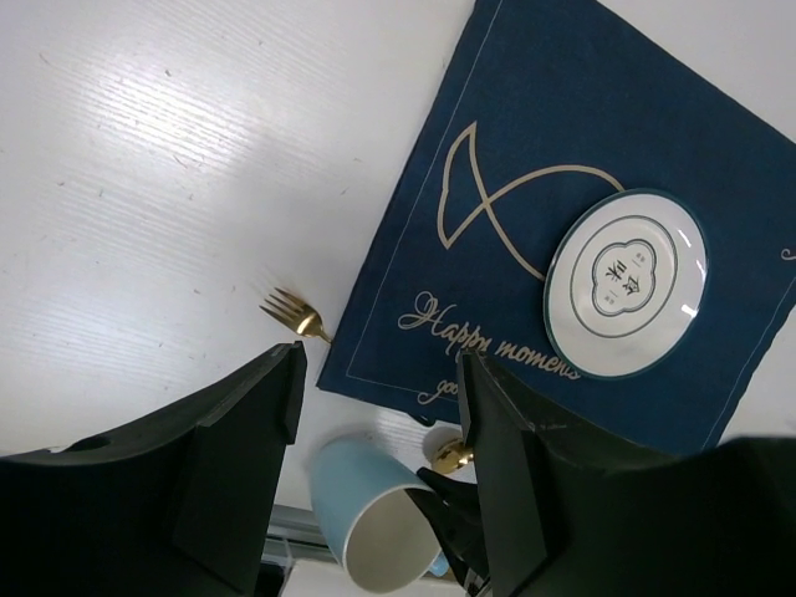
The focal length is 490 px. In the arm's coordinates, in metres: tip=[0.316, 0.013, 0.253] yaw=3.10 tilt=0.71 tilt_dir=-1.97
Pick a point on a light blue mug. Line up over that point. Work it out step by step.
Light blue mug: pixel (379, 537)
Spot straight below the gripper: (301, 255)
Offset right in the image ≈ 0.044 m
Offset up in the image ≈ -0.206 m
Image right, in the arm's axes = (cos(yaw), sin(yaw)) = (cos(3.10), sin(3.10)) = (-0.999, 0.042)
Image up, in the arm's axes = (-sin(yaw), cos(yaw)) = (-0.042, -0.999)
Move = offset right * image right + offset up * image up = 0.044 * (-0.999, 0.042) + (-0.206) * (-0.042, -0.999) = (-0.035, 0.208) m
Goal = tip + move = (0.316, 0.013) + (-0.035, 0.208) = (0.281, 0.221) m
Distance to move = sqrt((-0.035)^2 + 0.208^2) = 0.211 m
Lined up to begin with (within 0.02 m)? 0.211 >= 0.02, so no
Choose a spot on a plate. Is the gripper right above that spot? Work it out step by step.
Plate: pixel (628, 270)
Spot straight below the gripper: (301, 255)
Offset right in the image ≈ 0.300 m
Offset up in the image ≈ -0.022 m
Image right, in the arm's axes = (cos(yaw), sin(yaw)) = (cos(3.10), sin(3.10)) = (-0.999, 0.042)
Image up, in the arm's axes = (-sin(yaw), cos(yaw)) = (-0.042, -0.999)
Move = offset right * image right + offset up * image up = 0.300 * (-0.999, 0.042) + (-0.022) * (-0.042, -0.999) = (-0.299, 0.035) m
Goal = tip + move = (0.316, 0.013) + (-0.299, 0.035) = (0.017, 0.048) m
Distance to move = sqrt((-0.299)^2 + 0.035^2) = 0.301 m
Lined up (within 0.02 m)? 0.301 >= 0.02, so no
